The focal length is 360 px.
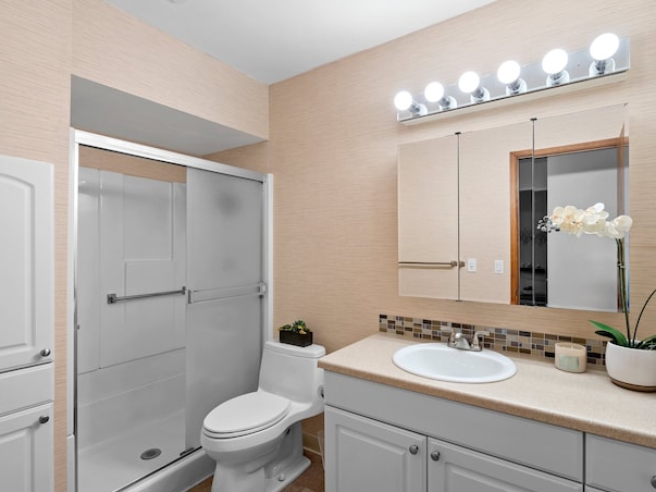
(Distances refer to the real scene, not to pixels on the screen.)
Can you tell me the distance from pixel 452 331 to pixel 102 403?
89.5 inches

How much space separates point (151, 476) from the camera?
1.87m

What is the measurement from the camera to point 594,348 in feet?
4.63

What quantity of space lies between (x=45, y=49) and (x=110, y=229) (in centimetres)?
133

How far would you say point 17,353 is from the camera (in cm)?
130

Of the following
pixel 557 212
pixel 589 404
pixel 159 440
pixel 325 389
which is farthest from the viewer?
pixel 159 440

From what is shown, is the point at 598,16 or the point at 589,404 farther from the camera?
the point at 598,16

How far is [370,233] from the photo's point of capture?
2.01 m

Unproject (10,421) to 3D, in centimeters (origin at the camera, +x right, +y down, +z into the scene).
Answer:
(-110, 61, 128)

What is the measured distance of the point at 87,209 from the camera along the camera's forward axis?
2393 mm

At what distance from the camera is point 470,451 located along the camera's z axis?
3.95ft

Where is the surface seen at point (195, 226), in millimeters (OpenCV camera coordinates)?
(-762, -110, 2093)

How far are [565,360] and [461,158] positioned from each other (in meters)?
0.94

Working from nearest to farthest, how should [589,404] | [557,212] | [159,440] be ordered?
[589,404] < [557,212] < [159,440]

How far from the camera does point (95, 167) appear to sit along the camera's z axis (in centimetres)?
243

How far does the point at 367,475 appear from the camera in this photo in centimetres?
144

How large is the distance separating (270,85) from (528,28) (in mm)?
1581

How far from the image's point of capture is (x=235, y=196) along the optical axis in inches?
90.8

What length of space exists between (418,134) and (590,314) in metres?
1.11

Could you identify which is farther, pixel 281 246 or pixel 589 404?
pixel 281 246

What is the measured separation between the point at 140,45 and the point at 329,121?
1.04m

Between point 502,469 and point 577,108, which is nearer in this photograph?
point 502,469

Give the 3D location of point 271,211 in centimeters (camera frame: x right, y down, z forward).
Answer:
(-38, -23, 247)
